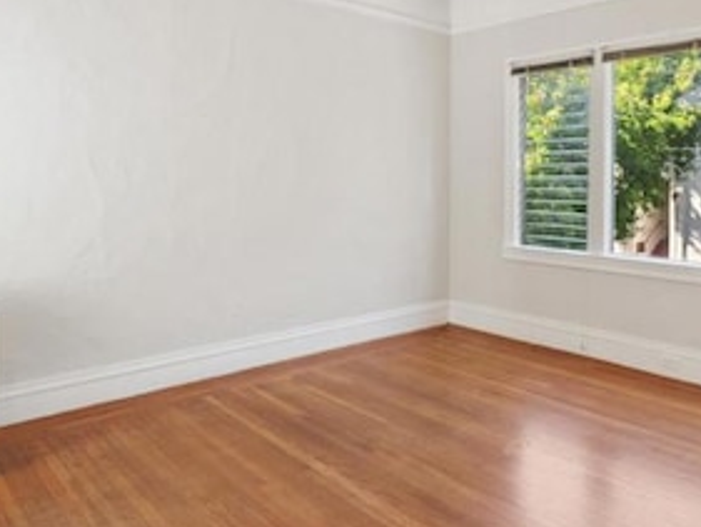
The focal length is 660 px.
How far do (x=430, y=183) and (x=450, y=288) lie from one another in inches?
35.2

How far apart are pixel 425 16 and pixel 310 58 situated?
121 cm

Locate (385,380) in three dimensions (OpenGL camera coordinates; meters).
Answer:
(0.22, -0.67, -4.14)

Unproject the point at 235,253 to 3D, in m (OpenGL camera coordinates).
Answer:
(-0.71, 0.09, -4.23)

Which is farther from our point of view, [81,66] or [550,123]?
[550,123]

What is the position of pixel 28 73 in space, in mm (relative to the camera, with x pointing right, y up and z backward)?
(-1616, 970, -3286)

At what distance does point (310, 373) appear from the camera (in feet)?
14.1

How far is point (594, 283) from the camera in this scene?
452cm

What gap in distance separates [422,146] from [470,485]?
301cm

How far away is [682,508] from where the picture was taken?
2641 mm

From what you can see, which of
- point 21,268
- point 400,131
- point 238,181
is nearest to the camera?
point 21,268

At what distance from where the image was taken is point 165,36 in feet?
12.2

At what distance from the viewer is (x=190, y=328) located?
13.4 ft

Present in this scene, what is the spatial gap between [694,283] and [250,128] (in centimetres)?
288

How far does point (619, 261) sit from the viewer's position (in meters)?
4.37

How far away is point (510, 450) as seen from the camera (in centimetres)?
316

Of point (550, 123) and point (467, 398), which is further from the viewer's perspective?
point (550, 123)

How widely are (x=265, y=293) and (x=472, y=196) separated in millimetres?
1905

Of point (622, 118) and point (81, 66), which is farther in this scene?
point (622, 118)

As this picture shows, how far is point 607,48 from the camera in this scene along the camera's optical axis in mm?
4226

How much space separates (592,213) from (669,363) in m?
1.05

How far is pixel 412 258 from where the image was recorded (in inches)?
208

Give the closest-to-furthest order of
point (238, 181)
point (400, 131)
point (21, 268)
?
point (21, 268) → point (238, 181) → point (400, 131)
